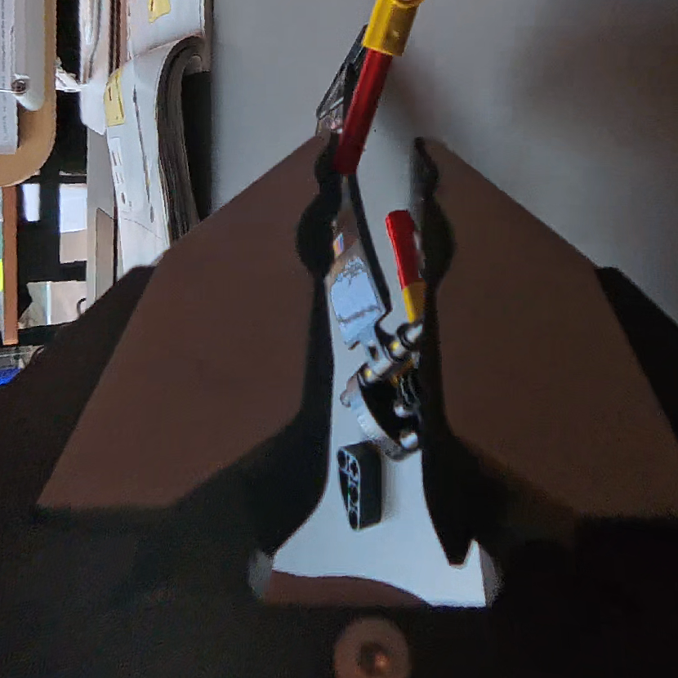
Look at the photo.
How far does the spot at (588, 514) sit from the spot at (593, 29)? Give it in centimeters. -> 10.1
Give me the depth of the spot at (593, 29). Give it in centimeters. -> 12.2
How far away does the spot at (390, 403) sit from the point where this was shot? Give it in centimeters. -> 17.4
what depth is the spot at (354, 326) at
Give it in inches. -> 6.7
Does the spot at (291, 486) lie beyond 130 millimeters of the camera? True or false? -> False.
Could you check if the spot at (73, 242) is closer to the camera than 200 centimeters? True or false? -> False.
